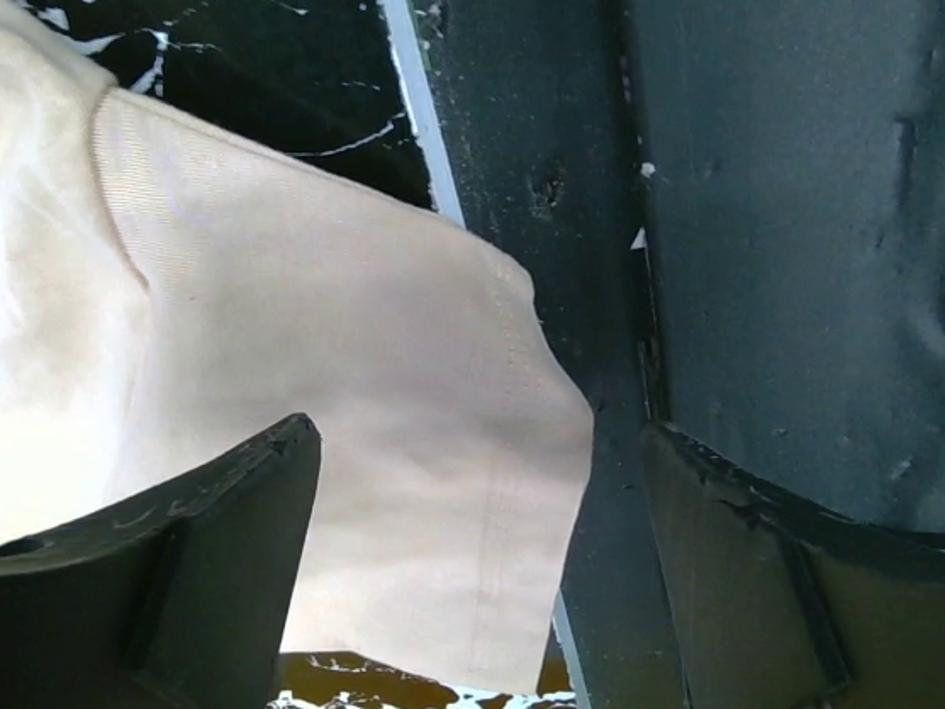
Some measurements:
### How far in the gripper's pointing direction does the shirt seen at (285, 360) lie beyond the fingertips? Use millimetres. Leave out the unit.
22

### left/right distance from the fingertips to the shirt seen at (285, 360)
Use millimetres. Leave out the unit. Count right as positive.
-49

